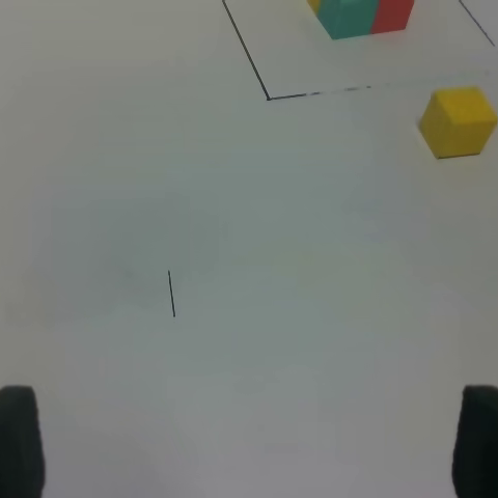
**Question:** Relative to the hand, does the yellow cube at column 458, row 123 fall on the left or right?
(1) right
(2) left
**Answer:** (1)

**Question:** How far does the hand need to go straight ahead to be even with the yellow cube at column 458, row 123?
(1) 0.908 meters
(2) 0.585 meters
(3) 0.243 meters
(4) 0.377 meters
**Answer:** (4)

